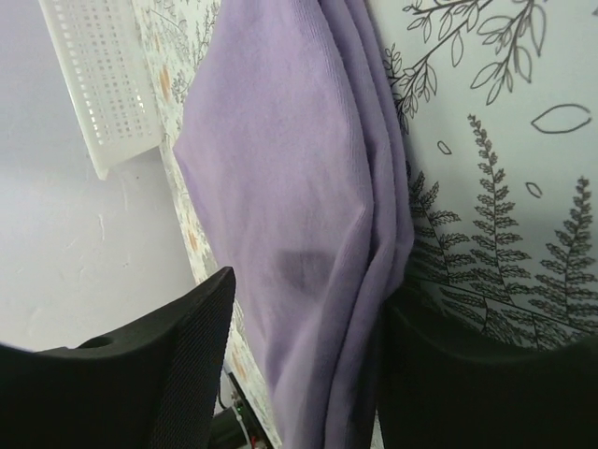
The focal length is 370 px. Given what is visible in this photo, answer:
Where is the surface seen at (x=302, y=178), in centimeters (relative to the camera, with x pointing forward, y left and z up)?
(14.5, -0.1, 2.0)

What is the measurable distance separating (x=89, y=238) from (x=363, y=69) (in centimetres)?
77.7

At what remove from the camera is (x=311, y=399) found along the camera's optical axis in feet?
0.42

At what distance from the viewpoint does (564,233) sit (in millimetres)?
76

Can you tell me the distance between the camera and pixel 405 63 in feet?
0.33

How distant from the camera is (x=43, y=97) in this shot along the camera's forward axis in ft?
2.19

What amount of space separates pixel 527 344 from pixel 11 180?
32.67 inches

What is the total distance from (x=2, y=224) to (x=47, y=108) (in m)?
0.23

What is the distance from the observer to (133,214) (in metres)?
0.77

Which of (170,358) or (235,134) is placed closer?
(170,358)

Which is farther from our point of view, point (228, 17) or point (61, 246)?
point (61, 246)

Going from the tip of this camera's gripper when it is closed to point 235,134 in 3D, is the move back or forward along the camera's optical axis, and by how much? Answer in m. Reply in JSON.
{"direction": "forward", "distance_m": 0.045}

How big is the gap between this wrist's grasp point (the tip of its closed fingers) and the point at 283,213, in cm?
3.2

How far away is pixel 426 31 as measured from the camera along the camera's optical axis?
0.303ft

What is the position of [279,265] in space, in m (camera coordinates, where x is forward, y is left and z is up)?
(0.185, 0.010, -0.018)

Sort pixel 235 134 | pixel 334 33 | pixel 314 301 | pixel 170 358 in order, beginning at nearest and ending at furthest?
1. pixel 170 358
2. pixel 334 33
3. pixel 314 301
4. pixel 235 134

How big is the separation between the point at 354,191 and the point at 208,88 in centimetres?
14.0

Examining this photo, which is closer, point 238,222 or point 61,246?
point 238,222

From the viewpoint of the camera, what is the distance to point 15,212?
0.68m

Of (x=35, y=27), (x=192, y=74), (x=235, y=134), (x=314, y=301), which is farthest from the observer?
(x=35, y=27)

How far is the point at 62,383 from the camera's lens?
0.156 feet

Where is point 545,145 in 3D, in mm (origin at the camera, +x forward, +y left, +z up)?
(74, -50, 17)

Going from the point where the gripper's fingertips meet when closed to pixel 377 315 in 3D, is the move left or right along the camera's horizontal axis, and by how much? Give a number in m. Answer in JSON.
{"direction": "right", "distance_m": 0.025}

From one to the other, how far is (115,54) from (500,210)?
0.57 meters

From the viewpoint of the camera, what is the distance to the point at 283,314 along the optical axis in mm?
193

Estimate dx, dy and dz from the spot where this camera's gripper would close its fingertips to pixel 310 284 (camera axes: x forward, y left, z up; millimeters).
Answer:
(13, -6, -6)

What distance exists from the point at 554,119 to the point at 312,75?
0.240ft
